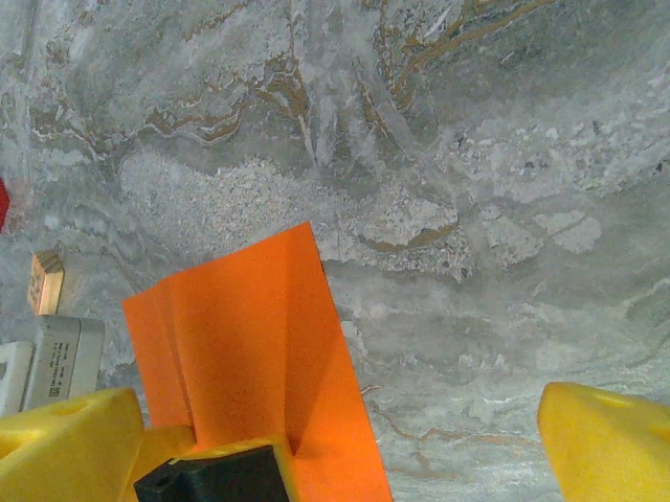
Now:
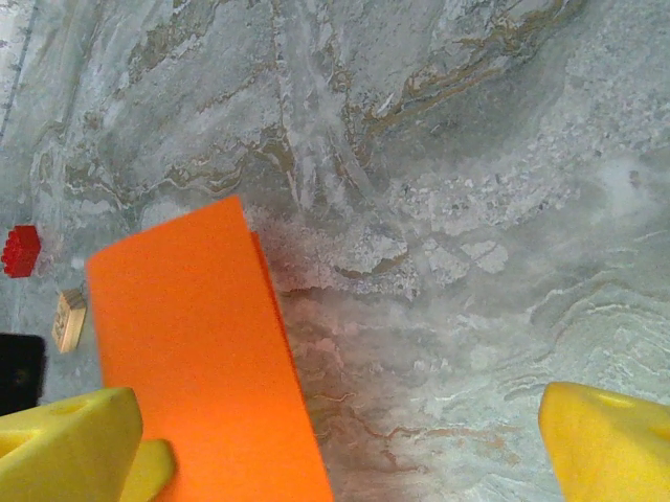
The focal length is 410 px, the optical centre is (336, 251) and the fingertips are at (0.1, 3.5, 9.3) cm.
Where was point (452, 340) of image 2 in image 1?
[513, 333]
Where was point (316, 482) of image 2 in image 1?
out of view
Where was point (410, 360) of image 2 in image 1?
[454, 353]
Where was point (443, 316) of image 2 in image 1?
[502, 303]
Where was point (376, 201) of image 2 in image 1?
[417, 155]
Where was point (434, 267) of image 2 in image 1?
[494, 242]
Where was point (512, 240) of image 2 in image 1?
[610, 210]
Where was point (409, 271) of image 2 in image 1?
[459, 245]
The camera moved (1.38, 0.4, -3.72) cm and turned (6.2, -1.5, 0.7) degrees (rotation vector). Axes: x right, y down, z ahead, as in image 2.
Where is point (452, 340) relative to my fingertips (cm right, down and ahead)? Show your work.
In image 1: (513, 333)
Lens distortion: small
Corrected for the turn = (513, 333) rotated by (-6.2, 1.5, -0.7) degrees = (532, 379)
Shift in x = 532 - 452 = 80 px
Pixels from centre = 532 - 336 = 196 px
Depth = (focal length * move right - pixels from centre * move ahead) / shift = (410 * 1.38 - 196 * (-3.72)) / 80 = (565.8 - (-729.12)) / 80 = 1294.92 / 80 = 16.2 cm
Right of the camera = (x - centre x) * depth / focal length = (452 - 336) * 16.2 / 410 = 4.6 cm
Down from the camera = (y - centre y) * depth / focal length = (340 - 251) * 16.2 / 410 = 3.5 cm
From the fingertips = (right, down, depth) - fingertips = (4.6, 3.5, 16.2) - (0.1, 3.5, 9.3) = (4.5, 0.0, 6.9) cm
Between the fingers? no
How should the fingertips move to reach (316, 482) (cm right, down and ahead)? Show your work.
In image 1: out of view, so can't triangulate
Estimated depth ~ 15.3 cm
Right of the camera = (x - centre x) * depth / focal length = (316 - 336) * 15.3 / 410 = -0.7 cm
Down from the camera = (y - centre y) * depth / focal length = (482 - 251) * 15.3 / 410 = 8.6 cm
From the fingertips = (right, down, depth) - fingertips = (-0.7, 8.6, 15.3) - (0.1, 3.5, 9.3) = (-0.8, 5.1, 6.0) cm
Between the fingers? no
